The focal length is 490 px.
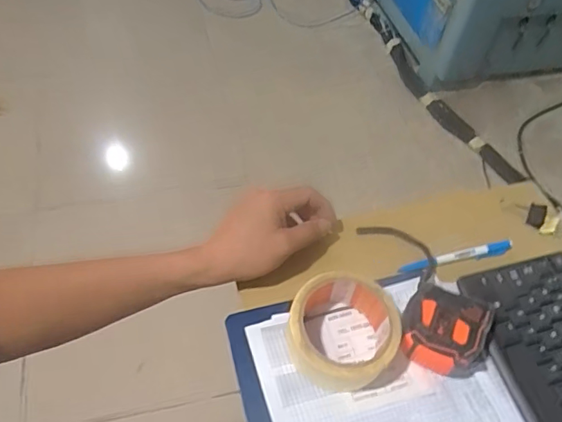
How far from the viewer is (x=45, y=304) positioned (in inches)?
17.10

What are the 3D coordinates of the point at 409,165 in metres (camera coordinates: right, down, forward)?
(0.668, -0.240, 2.546)

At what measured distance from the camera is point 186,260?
0.478 meters

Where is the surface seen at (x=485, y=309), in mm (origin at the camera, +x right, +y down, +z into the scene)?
(189, 91, 452)

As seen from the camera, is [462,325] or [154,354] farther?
[154,354]

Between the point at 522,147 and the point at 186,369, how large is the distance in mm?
2013

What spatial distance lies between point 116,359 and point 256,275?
1.160m

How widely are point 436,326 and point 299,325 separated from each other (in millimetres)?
128

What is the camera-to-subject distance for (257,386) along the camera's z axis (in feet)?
1.478

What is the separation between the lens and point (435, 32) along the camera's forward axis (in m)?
2.291

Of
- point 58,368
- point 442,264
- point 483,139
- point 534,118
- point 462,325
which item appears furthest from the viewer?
point 534,118

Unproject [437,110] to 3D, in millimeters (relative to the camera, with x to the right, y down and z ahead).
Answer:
(753, -484, 2349)

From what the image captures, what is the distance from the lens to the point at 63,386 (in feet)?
4.787

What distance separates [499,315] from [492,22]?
1.969m

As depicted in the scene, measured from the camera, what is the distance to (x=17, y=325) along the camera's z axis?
0.430m

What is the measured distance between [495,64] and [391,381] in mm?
2238

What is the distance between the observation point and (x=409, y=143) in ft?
8.339

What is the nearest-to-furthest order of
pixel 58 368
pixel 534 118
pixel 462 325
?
pixel 462 325
pixel 58 368
pixel 534 118

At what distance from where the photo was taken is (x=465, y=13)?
2082 millimetres

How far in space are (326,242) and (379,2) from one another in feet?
8.262

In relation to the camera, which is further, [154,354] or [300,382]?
[154,354]

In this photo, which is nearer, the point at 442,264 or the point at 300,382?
the point at 300,382

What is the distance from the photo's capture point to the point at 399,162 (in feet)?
8.483
